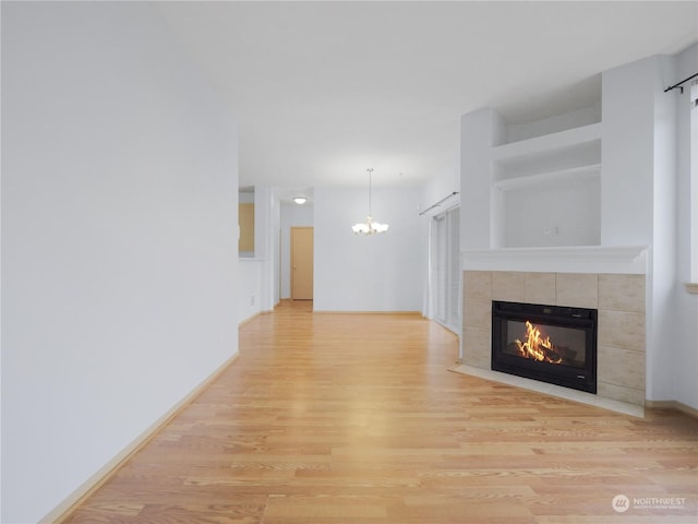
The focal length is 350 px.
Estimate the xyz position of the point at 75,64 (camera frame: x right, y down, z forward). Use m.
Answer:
(-1.25, -0.90, 1.59)

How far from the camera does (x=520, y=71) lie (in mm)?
2926

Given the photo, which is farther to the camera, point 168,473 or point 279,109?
point 279,109

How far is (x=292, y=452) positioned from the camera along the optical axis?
2016 mm

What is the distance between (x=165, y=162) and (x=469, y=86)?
8.71 feet

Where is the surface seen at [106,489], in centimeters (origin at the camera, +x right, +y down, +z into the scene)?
(-119, 111, 170)

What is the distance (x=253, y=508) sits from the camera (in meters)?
1.57

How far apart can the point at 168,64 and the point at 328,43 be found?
3.70ft

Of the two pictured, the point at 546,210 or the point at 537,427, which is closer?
the point at 537,427

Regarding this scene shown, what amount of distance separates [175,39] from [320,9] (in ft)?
3.56

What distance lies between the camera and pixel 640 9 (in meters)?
2.19

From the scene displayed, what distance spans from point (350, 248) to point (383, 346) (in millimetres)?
3371

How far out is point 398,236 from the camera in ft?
24.8

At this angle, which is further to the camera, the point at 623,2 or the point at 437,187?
the point at 437,187

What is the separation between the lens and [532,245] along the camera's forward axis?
373cm

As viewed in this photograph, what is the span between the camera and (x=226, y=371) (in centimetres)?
345

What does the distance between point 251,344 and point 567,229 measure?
3.95m

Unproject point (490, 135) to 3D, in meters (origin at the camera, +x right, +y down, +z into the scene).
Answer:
(1.48, -1.32, 3.63)

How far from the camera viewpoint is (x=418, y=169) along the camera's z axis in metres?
6.04

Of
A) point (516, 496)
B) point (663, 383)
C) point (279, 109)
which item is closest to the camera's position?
point (516, 496)

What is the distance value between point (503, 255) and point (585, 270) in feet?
2.30

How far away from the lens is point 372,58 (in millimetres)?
2695

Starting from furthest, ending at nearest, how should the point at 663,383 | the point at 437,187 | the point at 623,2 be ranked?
1. the point at 437,187
2. the point at 663,383
3. the point at 623,2
